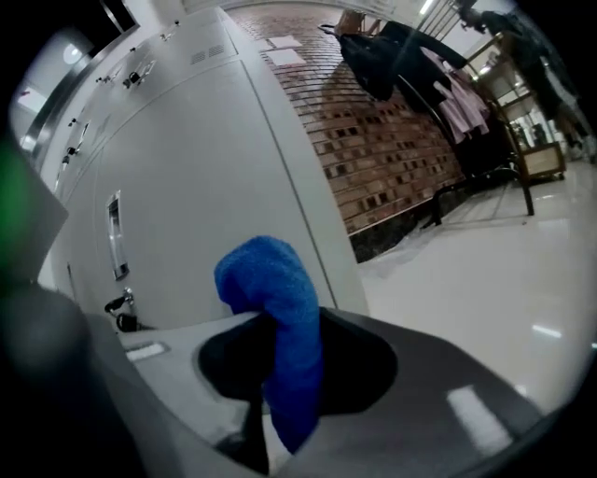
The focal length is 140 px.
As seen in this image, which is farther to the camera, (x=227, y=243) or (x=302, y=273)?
(x=227, y=243)

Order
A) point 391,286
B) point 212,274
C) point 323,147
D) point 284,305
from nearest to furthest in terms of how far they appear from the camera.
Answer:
point 284,305 → point 212,274 → point 391,286 → point 323,147

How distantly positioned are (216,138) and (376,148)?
2.560ft

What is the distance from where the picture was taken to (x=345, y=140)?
23.32 inches

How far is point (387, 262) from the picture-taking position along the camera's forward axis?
1.355ft

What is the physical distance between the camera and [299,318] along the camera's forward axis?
84 mm

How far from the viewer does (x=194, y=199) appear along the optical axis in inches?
4.28

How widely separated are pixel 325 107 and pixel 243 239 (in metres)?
0.866

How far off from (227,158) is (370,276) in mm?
427

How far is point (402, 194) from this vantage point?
2.015 feet

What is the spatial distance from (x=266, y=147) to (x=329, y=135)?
64.8cm

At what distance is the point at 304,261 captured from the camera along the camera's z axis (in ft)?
0.385

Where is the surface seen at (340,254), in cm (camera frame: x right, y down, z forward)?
(3.5, 1.4, 12.0)

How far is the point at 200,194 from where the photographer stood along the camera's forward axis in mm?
110

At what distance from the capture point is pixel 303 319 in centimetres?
8.4

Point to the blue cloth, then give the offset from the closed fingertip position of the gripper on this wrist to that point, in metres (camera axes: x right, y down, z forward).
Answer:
(275, 300), offset (-0.008, -0.015, -0.024)

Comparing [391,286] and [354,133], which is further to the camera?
[354,133]

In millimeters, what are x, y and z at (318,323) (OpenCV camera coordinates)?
(13, 59, 89)
